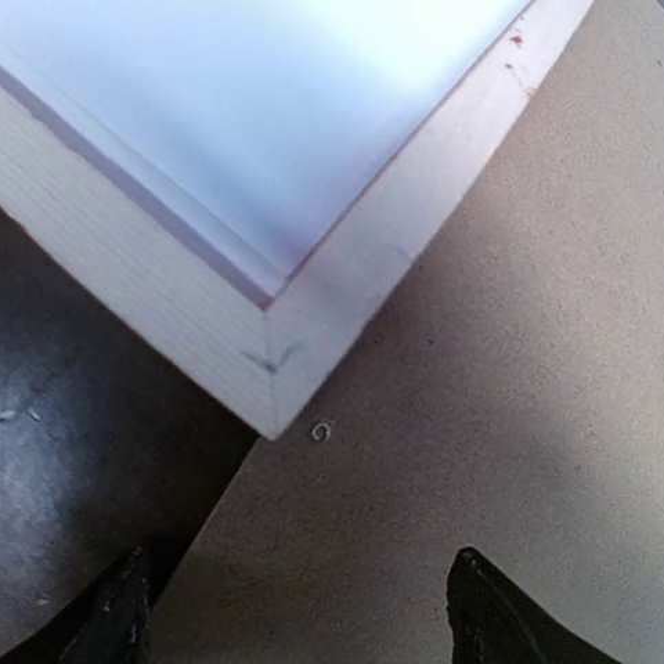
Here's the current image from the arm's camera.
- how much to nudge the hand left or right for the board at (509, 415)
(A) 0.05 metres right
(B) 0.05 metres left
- A
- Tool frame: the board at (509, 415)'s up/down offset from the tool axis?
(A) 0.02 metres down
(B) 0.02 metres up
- B
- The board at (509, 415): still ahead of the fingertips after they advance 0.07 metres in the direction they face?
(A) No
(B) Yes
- A
